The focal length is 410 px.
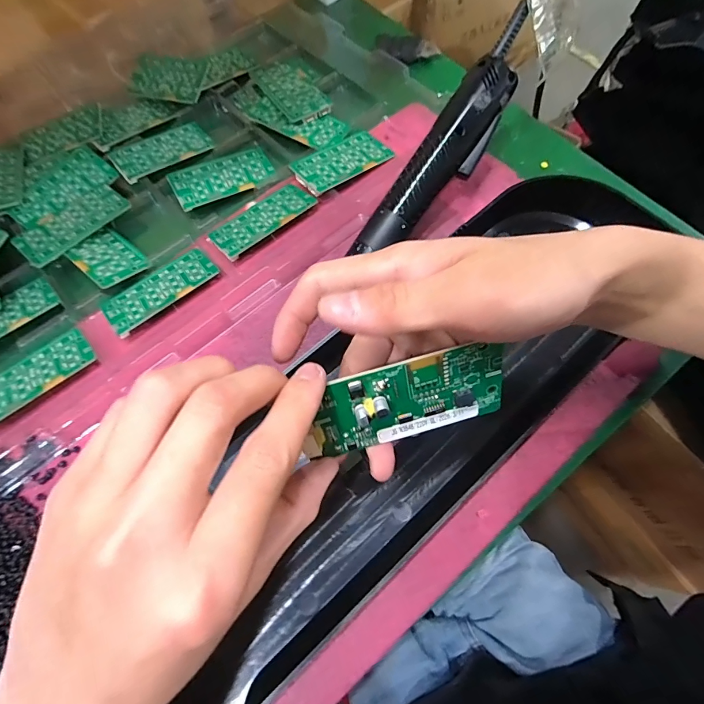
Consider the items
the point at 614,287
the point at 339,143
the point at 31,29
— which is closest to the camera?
the point at 614,287

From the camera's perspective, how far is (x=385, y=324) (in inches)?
5.87

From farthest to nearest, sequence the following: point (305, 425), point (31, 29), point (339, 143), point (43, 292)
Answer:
point (31, 29)
point (339, 143)
point (43, 292)
point (305, 425)

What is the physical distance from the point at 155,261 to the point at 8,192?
15.7cm

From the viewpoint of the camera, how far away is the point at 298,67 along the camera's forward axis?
436mm

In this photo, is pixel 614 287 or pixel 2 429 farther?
pixel 2 429

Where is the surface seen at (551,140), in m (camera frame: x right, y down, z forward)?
(0.198, -0.210, 0.404)

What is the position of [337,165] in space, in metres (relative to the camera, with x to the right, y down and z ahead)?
(-0.014, -0.175, 0.379)

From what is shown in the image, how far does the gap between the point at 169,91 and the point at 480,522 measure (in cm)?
50.2

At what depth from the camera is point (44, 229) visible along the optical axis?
35.7cm

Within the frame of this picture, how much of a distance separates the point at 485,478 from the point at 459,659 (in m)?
0.23

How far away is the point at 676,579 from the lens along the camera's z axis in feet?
2.36

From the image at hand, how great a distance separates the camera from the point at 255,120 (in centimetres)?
40.0

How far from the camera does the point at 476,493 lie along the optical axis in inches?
11.07

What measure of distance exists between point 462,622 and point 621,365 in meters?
0.29

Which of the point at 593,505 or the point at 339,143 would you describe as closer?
the point at 339,143

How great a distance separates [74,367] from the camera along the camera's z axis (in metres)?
0.31

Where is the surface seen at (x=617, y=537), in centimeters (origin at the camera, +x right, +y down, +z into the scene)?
(53.2, 37.3, 81.5)

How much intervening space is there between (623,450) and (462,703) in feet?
1.54

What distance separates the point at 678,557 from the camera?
0.67 metres

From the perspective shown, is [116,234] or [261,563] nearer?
[261,563]

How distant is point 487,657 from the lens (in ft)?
1.25

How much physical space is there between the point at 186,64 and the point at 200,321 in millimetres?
294
